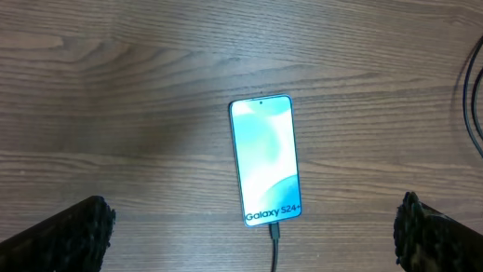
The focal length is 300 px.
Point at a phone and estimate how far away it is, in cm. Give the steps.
Position in the image: (261, 120)
Opposite edges: (259, 98), (274, 221)
Apparent span = √((274 − 259)² + (221 − 98)²) = 124 px
True span ≈ 15.7 cm
Distance = focal length × true span ÷ apparent span = 300 × 15.7 ÷ 124 = 38.0 cm
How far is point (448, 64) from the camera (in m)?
0.418
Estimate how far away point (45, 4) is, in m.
0.308
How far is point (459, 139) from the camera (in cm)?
43.8
